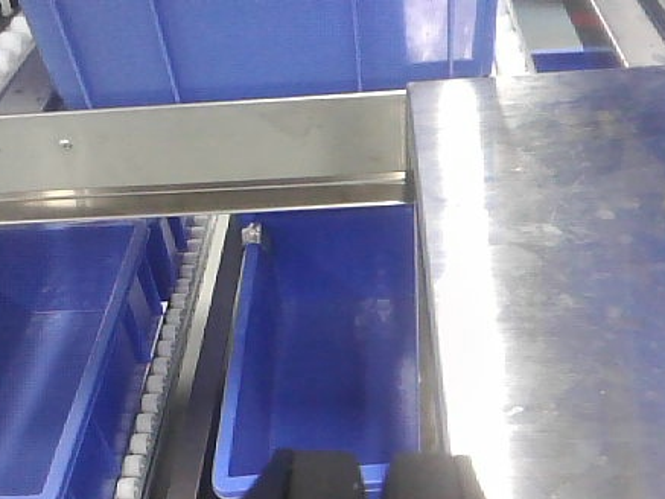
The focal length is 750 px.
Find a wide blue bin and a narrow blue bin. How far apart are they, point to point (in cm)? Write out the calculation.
Wide blue bin: at (133, 52), depth ≈ 52.2 cm
Narrow blue bin: at (19, 330), depth ≈ 113.5 cm
Difference in the image plane ≈ 39.3 cm
Depth difference = 113.5 - 52.2 = 61.3 cm
Total distance = √(difference in the image plane² + depth difference²) = √(39.3² + 61.3²) = 72.8 cm
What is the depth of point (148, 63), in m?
0.527
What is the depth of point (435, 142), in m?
0.440
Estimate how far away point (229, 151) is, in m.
0.563
